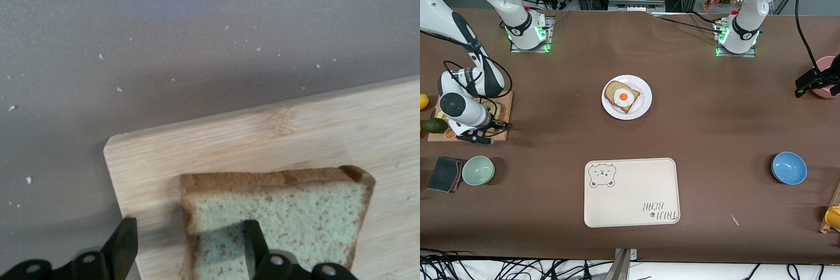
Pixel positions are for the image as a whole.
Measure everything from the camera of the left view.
Is the target, the pale wooden cutting board seen at (280, 138), left or right of where the fingers are?
Answer:
Right
Please tell me how far I should go up or down in the gripper frame to center on the pale wooden cutting board seen at (280, 138). A rough figure will do.
Answer:
Up by 2 inches
